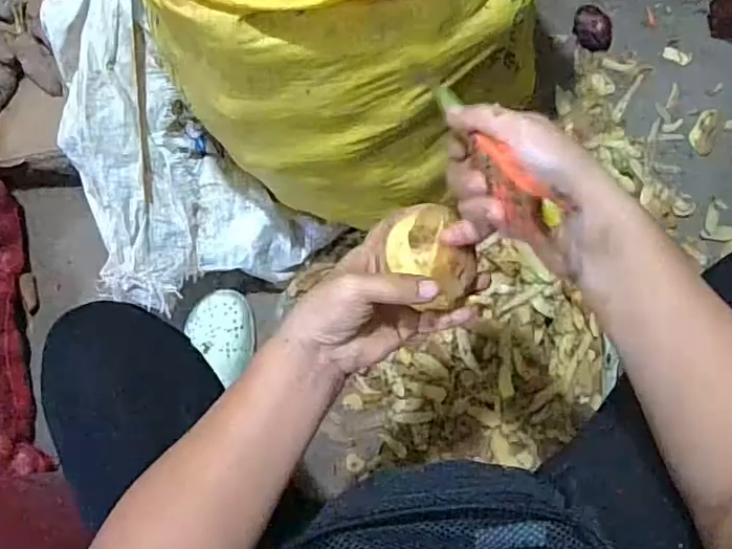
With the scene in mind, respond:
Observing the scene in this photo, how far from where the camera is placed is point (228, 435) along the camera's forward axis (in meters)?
0.39

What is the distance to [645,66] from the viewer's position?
90.4 cm

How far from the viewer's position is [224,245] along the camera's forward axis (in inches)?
32.51

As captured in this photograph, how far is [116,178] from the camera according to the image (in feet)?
2.38

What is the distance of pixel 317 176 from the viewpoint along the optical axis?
68.5 cm

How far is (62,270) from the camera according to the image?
0.99m

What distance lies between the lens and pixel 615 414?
19.90 inches

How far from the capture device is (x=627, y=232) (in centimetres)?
34.5

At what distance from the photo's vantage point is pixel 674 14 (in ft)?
2.98
